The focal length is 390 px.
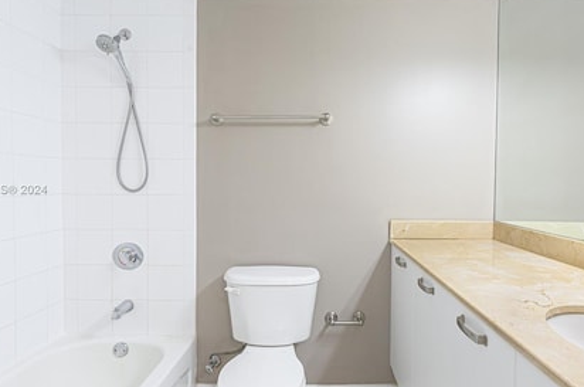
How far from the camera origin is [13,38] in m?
1.72

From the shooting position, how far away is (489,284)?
110cm

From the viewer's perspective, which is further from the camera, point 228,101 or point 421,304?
point 228,101

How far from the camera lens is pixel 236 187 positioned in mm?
1980

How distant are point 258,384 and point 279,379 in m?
0.08

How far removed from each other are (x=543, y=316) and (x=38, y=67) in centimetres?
219

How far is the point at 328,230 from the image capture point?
1.95m

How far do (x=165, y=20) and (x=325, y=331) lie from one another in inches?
69.0

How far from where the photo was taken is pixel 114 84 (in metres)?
1.98

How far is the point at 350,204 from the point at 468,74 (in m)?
0.88

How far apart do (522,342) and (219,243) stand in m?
1.52

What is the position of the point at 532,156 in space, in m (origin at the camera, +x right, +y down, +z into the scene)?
(1.11, -0.17, 1.69)

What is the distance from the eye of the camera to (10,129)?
171 centimetres

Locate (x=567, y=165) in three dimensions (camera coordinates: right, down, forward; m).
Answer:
(1.15, -0.12, 1.52)

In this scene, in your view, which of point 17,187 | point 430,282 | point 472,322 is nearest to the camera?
point 472,322

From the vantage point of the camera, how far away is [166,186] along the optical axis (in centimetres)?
200

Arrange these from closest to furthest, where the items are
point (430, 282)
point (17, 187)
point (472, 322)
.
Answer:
point (472, 322) < point (430, 282) < point (17, 187)

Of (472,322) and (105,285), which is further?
(105,285)

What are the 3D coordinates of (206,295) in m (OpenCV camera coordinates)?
(-0.43, 0.52, 2.00)

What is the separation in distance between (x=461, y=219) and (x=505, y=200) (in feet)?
0.74

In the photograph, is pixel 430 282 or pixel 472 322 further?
pixel 430 282

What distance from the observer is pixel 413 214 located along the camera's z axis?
192cm

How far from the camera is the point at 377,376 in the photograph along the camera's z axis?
1.96 meters
